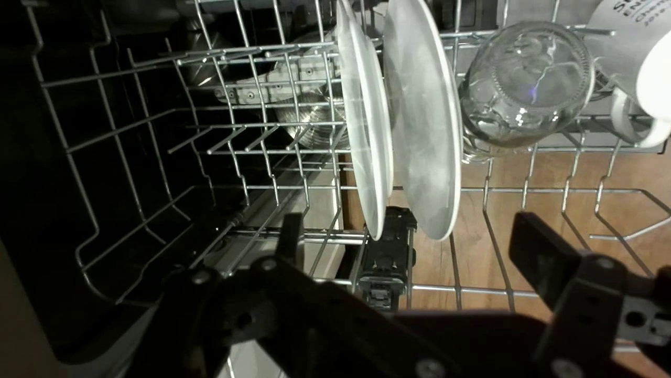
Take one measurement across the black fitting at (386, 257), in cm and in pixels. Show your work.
Physical size ≈ 5.4 cm
Endpoints: (361, 250), (413, 265)
Size in the image = √((413 − 361)² + (265 − 250)²) = 54 px
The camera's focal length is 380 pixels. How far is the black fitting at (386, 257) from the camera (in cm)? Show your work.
Depth = focal length × physical size / size in the image = 380 × 5.4 / 54 = 38.0 cm
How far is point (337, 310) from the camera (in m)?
0.088
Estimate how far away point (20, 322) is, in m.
0.216
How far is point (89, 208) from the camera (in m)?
0.353
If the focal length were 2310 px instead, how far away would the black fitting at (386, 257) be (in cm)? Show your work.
Depth = focal length × physical size / size in the image = 2310 × 5.4 / 54 = 231.0 cm
